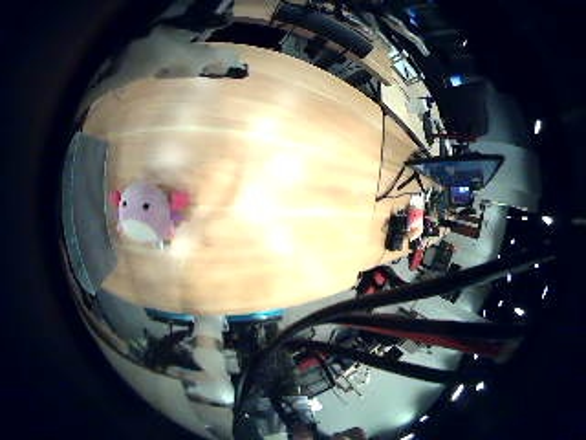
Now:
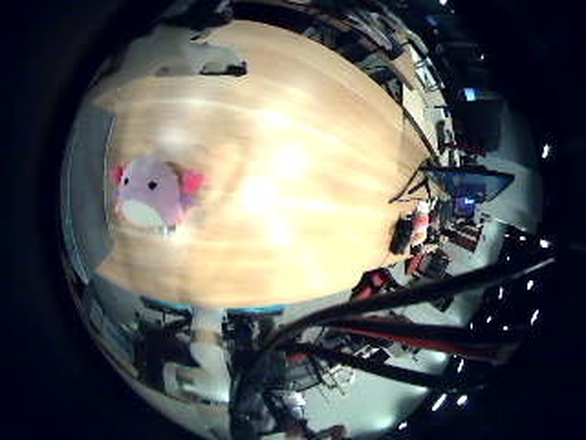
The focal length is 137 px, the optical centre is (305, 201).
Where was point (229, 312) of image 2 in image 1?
[230, 320]
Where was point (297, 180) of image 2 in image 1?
[285, 189]
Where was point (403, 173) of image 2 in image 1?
[391, 170]
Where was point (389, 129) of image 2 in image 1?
[371, 130]
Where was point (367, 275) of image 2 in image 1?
[367, 274]
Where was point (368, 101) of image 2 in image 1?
[348, 107]
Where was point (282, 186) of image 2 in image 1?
[271, 195]
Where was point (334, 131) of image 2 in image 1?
[315, 139]
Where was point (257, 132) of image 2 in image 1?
[244, 149]
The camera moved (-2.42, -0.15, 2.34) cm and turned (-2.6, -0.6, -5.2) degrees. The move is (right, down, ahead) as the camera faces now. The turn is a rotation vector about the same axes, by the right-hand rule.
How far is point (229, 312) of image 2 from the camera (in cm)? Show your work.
In image 1: (230, 320)
Lens distortion: too large to triangulate
Estimated depth ~ 35.2 cm
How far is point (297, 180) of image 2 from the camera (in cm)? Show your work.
In image 1: (285, 189)
Lens distortion: small
Without the rotation = (285, 189) rotated by (2.6, 0.6, 5.2) degrees = (288, 181)
Shift in x = 288 - 297 = -9 px, too small to triangulate
Estimated depth ~ 29.3 cm
